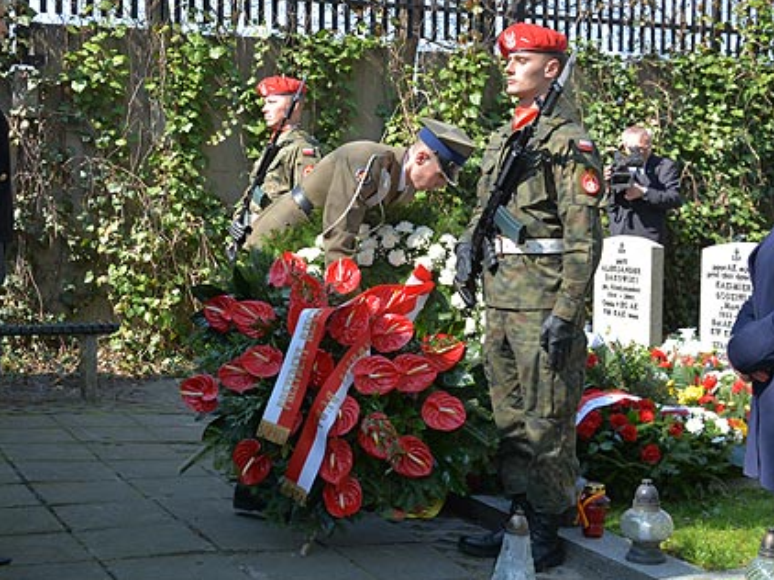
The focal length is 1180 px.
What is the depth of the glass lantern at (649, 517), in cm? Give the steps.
Edge pixels: (646, 478), (646, 565)
Real size ≈ 31.8 cm
Size in pixels = 565 - 478 = 87 px
Distance from the camera = focal length × real size / size in pixels = 1180 × 31.8 / 87 = 431.3 cm
